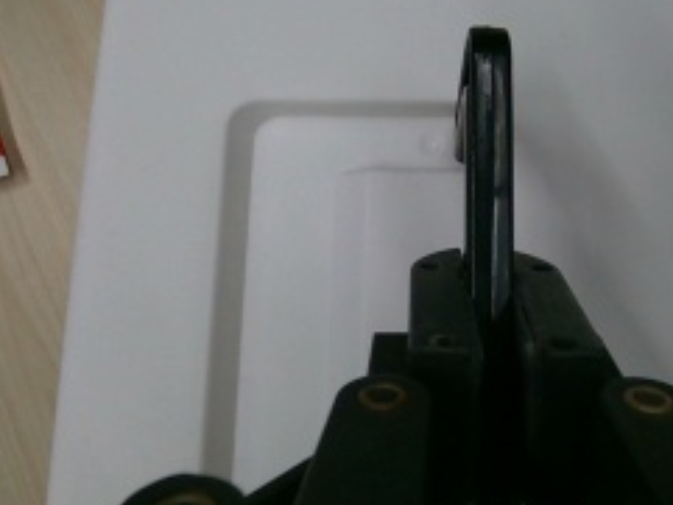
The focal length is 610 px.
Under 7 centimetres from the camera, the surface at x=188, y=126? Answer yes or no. No
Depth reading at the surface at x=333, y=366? Roughly 13.0 centimetres from the viewpoint.
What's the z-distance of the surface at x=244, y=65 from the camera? Somewhere near 14.7 centimetres.
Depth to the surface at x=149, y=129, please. 14.5 centimetres, roughly.
